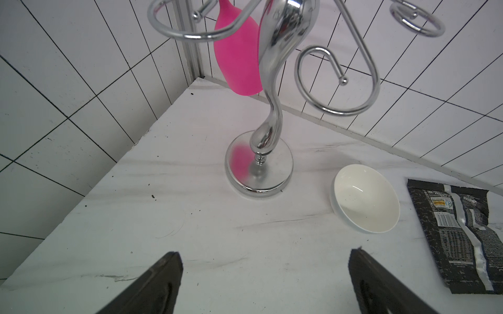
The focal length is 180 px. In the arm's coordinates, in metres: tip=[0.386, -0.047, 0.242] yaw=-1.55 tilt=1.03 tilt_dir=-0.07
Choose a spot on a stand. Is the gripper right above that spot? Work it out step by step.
Stand: pixel (258, 174)
Spot straight below the gripper: (239, 269)
Gap right in the image ≈ 0.029 m
Gap up in the image ≈ 0.154 m
Image right, in the arm's axes = (cos(yaw), sin(yaw)) = (cos(-1.55), sin(-1.55)) = (0.021, -1.000)
Image up, in the arm's axes = (-sin(yaw), cos(yaw)) = (1.000, 0.021)
Move = gap right * image right + gap up * image up = 0.029 * (0.021, -1.000) + 0.154 * (1.000, 0.021) = (0.155, -0.026) m
New position = tip + move = (0.386, -0.047) + (0.155, -0.026) = (0.541, -0.073) m
Distance to move = sqrt(0.155^2 + (-0.026)^2) = 0.157 m
Lined up (within 0.02 m)? 0.157 >= 0.02, so no
